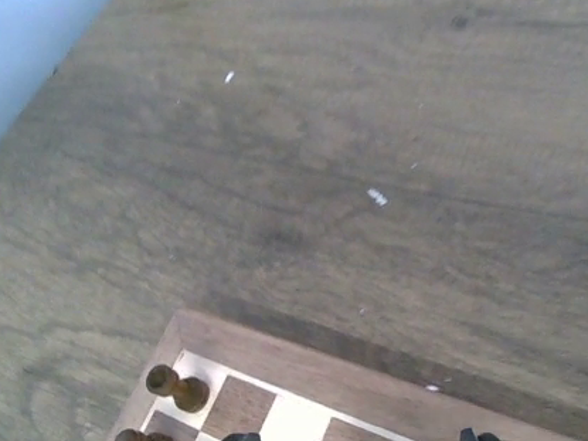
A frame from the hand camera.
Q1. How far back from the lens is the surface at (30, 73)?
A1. It's 61.7 centimetres away.

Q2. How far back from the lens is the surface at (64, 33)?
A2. It's 63.9 centimetres away.

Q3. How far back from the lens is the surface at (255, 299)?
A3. It's 32.4 centimetres away.

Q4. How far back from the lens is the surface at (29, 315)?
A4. It's 39.6 centimetres away.

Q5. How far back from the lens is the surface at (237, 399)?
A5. It's 26.6 centimetres away.

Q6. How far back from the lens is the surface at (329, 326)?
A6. It's 29.4 centimetres away.

